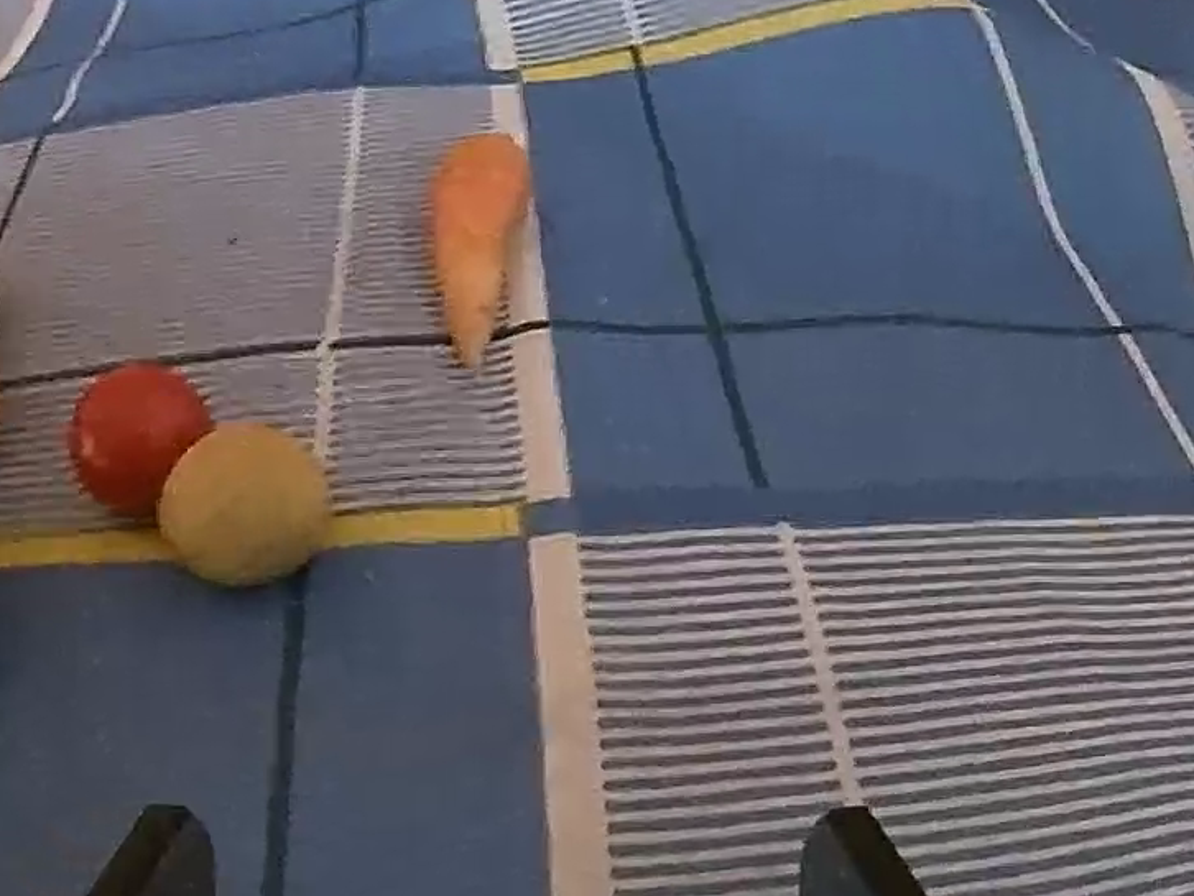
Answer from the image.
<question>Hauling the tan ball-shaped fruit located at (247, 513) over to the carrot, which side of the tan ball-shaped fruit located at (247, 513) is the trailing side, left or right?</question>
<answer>left</answer>
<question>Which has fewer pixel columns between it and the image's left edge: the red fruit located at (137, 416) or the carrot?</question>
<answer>the red fruit</answer>
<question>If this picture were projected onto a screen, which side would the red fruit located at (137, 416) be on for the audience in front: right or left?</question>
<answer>left</answer>
